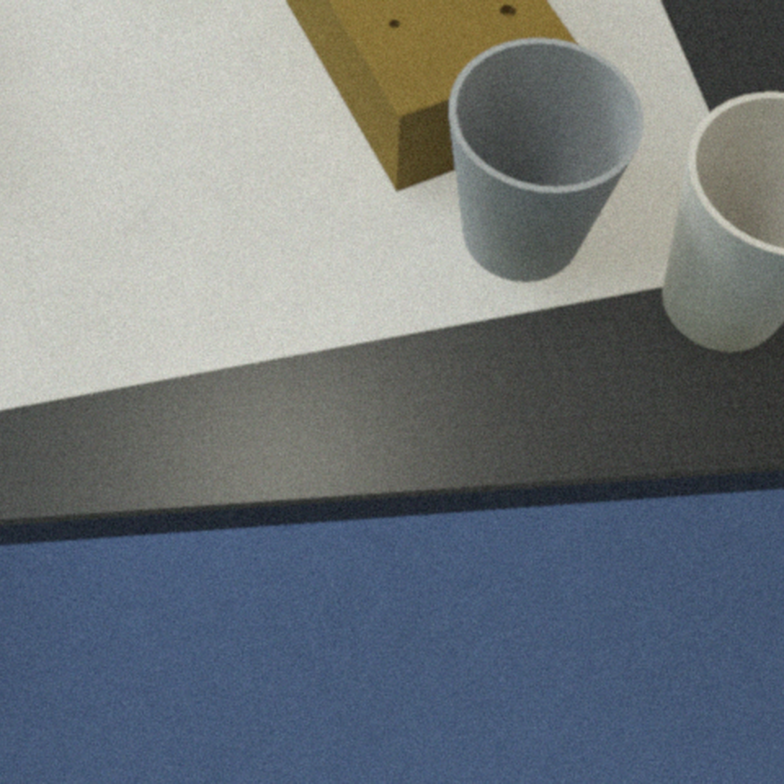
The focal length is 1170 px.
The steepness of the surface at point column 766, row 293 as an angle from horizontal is 83 deg.
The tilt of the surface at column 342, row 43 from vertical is 0 deg.
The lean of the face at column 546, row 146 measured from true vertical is 8 deg.
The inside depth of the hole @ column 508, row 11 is 0.2 inches.
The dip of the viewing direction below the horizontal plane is 63 deg.
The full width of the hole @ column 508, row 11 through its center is 0.3 inches.
